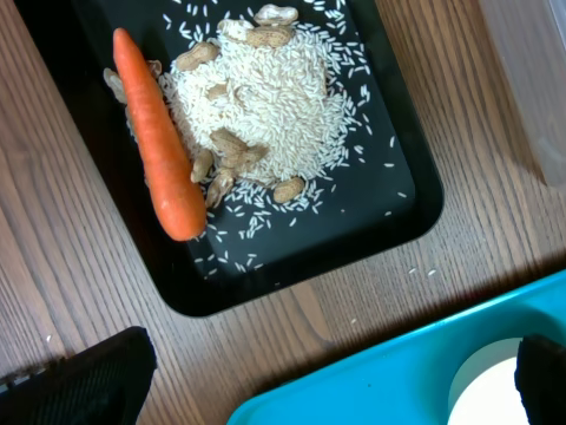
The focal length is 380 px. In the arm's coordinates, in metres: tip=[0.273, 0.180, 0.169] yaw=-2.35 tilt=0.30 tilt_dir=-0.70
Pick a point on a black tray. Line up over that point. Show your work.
Black tray: pixel (341, 235)
Spot straight below the gripper: (341, 224)
Error right in the image ≈ 0.000 m
Error up in the image ≈ -0.007 m
Image right, in the arm's axes = (cos(yaw), sin(yaw)) = (cos(-2.35), sin(-2.35)) = (-0.703, -0.711)
Image up, in the arm's axes = (-sin(yaw), cos(yaw)) = (0.711, -0.703)
Move = error right · image right + error up · image up = 0.000 · (-0.703, -0.711) + (-0.007) · (0.711, -0.703) = (-0.005, 0.005) m
Goal = tip + move = (0.273, 0.180) + (-0.005, 0.005) = (0.268, 0.185) m
Length of the move = √((-0.005)² + 0.005²) = 0.007 m
Lined up already (within 0.02 m)? 0.007 < 0.02, so yes
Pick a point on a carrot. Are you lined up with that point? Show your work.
Carrot: pixel (176, 194)
Spot straight below the gripper: (341, 224)
Error right in the image ≈ -0.103 m
Error up in the image ≈ 0.023 m
Image right, in the arm's axes = (cos(yaw), sin(yaw)) = (cos(-2.35), sin(-2.35)) = (-0.703, -0.711)
Image up, in the arm's axes = (-sin(yaw), cos(yaw)) = (0.711, -0.703)
Move = error right · image right + error up · image up = -0.103 · (-0.703, -0.711) + 0.023 · (0.711, -0.703) = (0.089, 0.057) m
Goal = tip + move = (0.273, 0.180) + (0.089, 0.057) = (0.362, 0.237) m
Length of the move = √(0.089² + 0.057²) = 0.106 m
Lined up (within 0.02 m)? 0.106 ≥ 0.02, so no
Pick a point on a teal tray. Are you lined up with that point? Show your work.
Teal tray: pixel (383, 387)
Spot straight below the gripper: (341, 224)
Error right in the image ≈ 0.033 m
Error up in the image ≈ -0.123 m
Image right, in the arm's axes = (cos(yaw), sin(yaw)) = (cos(-2.35), sin(-2.35)) = (-0.703, -0.711)
Image up, in the arm's axes = (-sin(yaw), cos(yaw)) = (0.711, -0.703)
Move = error right · image right + error up · image up = 0.033 · (-0.703, -0.711) + (-0.123) · (0.711, -0.703) = (-0.111, 0.063) m
Goal = tip + move = (0.273, 0.180) + (-0.111, 0.063) = (0.162, 0.243) m
Length of the move = √((-0.111)² + 0.063²) = 0.128 m
Lined up (within 0.02 m)? 0.128 ≥ 0.02, so no
